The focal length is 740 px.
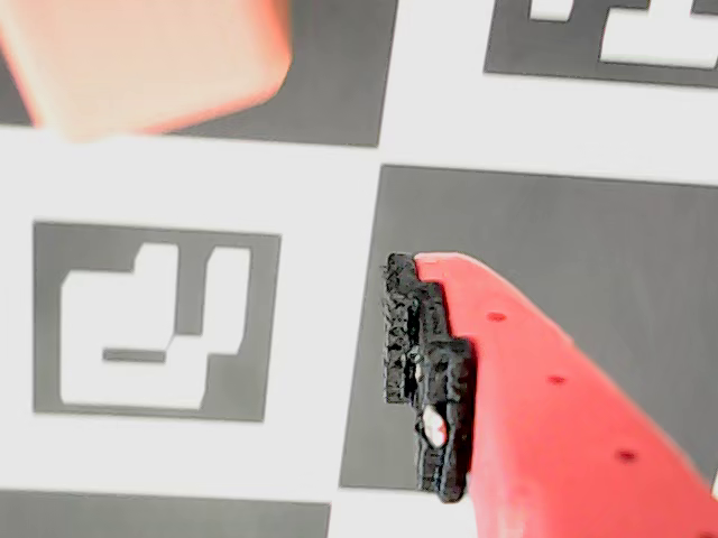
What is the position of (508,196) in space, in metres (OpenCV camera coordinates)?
(0.014, -0.008, 0.085)

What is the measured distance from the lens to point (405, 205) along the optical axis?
0.279 feet

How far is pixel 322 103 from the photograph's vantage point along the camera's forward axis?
0.079m

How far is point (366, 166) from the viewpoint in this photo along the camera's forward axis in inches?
3.26

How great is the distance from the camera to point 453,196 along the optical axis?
0.279 ft

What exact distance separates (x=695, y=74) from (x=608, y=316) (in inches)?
1.24

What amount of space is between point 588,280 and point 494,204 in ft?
0.053

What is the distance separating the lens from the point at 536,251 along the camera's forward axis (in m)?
0.089

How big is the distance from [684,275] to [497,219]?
0.026 meters

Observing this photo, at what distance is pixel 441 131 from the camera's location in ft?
0.267

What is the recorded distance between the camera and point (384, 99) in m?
0.080

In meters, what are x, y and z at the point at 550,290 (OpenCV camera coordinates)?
(0.021, 0.003, 0.091)

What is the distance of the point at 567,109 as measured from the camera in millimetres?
81

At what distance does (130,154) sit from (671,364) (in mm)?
73

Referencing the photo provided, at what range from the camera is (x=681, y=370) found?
0.097 meters

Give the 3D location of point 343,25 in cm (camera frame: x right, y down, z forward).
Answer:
(-0.4, -2.5, 7.6)
